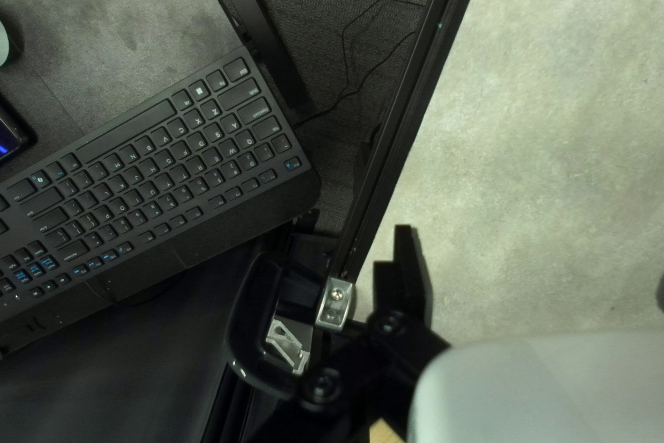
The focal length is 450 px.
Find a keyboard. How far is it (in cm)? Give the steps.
Position in the image: (199, 151)
Edge pixels: (74, 142), (136, 255)
Size in the image = √((136 - 74)² + (255 - 142)²) = 129 px
Actual size ≈ 12.7 cm
Distance = focal length · actual size / size in the image = 450 · 12.7 / 129 = 44.3 cm
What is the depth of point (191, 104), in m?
0.424
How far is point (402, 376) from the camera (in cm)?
10.1
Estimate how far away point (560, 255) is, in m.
0.314
